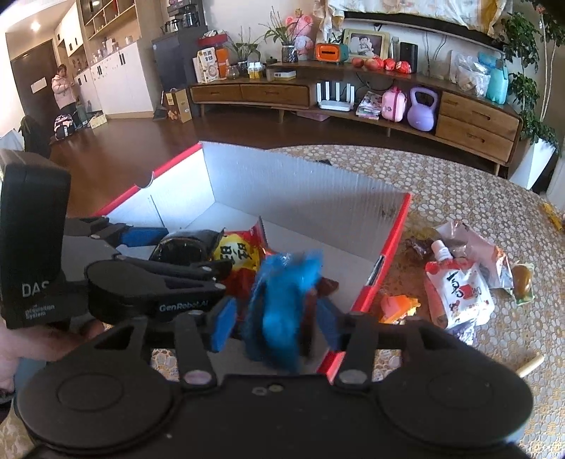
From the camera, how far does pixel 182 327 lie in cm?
8.0

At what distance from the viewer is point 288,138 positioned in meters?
1.675

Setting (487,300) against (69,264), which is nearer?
(69,264)

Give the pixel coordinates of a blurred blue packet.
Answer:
[283, 303]

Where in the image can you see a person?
(63, 88)

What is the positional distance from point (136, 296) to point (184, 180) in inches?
10.01

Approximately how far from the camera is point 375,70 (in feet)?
4.122

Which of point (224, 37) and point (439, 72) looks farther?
point (224, 37)

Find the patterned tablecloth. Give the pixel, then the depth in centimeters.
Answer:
[459, 197], 37.2 centimeters

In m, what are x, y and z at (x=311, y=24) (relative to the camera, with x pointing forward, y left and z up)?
(1.382, -0.247, 1.518)

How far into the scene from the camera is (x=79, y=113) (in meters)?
3.105

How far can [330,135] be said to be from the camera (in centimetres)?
164.0

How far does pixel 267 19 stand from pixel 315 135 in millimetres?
1093

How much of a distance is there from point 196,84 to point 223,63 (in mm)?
306

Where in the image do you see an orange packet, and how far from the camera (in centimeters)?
[398, 307], 21.3 centimeters

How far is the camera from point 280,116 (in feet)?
5.970

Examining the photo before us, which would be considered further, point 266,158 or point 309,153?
point 309,153

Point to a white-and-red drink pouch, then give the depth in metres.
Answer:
[455, 292], 0.219 metres

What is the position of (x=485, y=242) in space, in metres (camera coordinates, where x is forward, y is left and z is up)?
(0.235, -0.241, -0.002)

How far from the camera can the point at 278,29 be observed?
146.6 cm

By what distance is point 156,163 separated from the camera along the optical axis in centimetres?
170.4

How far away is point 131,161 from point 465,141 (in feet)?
7.657
